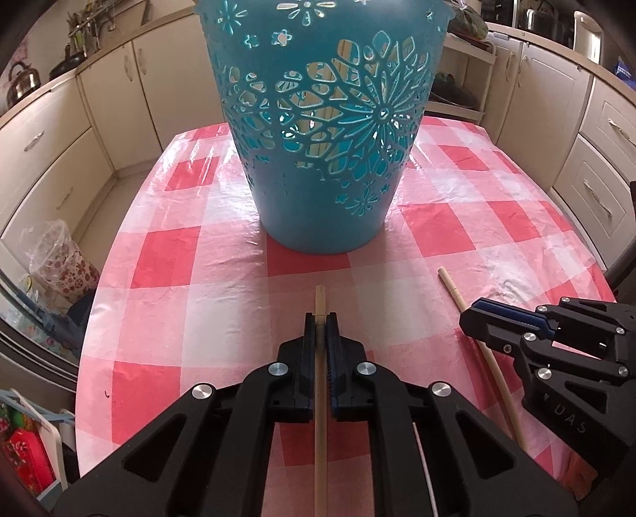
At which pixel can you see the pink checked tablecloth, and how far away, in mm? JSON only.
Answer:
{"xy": [191, 318], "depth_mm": 136}

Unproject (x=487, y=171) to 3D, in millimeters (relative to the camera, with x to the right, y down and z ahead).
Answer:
(220, -112, 244)

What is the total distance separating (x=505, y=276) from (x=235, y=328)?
0.201m

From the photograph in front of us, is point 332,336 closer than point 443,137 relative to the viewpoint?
Yes

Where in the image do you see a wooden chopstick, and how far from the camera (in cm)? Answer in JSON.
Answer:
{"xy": [320, 298], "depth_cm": 14.3}

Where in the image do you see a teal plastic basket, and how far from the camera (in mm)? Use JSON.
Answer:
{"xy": [318, 199], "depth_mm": 125}

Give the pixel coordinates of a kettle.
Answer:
(22, 82)

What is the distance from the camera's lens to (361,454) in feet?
0.299

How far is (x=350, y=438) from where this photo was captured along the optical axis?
0.318 ft

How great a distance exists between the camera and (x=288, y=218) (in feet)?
0.467

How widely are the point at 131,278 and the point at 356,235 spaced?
0.560ft

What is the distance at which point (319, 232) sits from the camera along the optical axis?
14.7cm

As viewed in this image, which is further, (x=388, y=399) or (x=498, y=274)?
(x=498, y=274)

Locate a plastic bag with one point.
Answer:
(60, 259)

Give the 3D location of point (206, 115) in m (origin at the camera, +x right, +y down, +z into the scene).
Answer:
(-0.496, -0.650, 0.892)

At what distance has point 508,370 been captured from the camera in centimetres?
10.9

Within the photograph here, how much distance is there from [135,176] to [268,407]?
4.856ft

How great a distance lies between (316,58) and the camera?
0.065 meters

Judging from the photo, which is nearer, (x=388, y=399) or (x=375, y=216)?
(x=388, y=399)

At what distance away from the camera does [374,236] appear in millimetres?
174

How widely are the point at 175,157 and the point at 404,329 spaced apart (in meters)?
0.305

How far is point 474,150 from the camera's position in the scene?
0.275 metres
